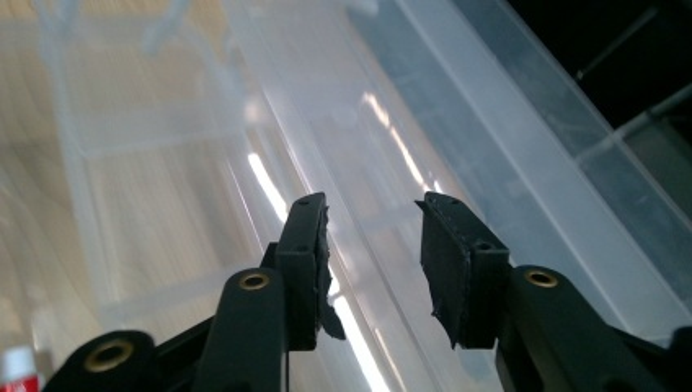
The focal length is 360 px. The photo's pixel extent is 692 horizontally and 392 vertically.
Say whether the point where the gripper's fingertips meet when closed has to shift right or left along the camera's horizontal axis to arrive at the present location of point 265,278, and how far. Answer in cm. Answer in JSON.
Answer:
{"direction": "left", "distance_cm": 2.5}

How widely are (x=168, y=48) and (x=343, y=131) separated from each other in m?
0.200

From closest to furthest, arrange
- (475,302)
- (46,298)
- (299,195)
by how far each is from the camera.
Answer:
1. (475,302)
2. (46,298)
3. (299,195)

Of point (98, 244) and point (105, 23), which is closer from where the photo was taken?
point (98, 244)

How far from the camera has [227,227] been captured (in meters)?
0.295

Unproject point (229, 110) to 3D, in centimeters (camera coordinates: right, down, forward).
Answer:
(-11.5, -8.5, 35.1)

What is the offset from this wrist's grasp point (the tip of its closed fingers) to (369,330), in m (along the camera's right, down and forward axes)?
(0.011, 0.104, 0.178)

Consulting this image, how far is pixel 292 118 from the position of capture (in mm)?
369

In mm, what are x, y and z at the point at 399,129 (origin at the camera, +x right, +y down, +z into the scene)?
(62, -76, 406)

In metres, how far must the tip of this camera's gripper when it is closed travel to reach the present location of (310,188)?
0.227

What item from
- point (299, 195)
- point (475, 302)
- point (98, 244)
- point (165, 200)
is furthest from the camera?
point (299, 195)

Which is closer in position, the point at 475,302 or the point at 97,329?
the point at 475,302

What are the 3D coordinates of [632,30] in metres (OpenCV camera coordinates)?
(1.185, -0.685, 1.455)

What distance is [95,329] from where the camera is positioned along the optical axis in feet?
0.773

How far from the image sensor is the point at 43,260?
24.5 centimetres

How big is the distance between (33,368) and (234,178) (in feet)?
0.591

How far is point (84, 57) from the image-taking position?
330 mm

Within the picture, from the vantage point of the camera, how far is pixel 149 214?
0.280m

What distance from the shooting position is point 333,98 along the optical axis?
1.312ft

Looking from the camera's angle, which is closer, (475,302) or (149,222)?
(475,302)

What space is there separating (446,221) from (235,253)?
233 mm

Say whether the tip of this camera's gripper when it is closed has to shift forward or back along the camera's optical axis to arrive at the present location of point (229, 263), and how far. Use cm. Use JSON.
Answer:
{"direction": "forward", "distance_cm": 16.9}

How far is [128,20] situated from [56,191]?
0.669 feet

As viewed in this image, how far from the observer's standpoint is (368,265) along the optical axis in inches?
12.46

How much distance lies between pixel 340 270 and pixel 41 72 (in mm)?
315

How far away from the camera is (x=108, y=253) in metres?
0.259

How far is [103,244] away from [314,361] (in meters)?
0.179
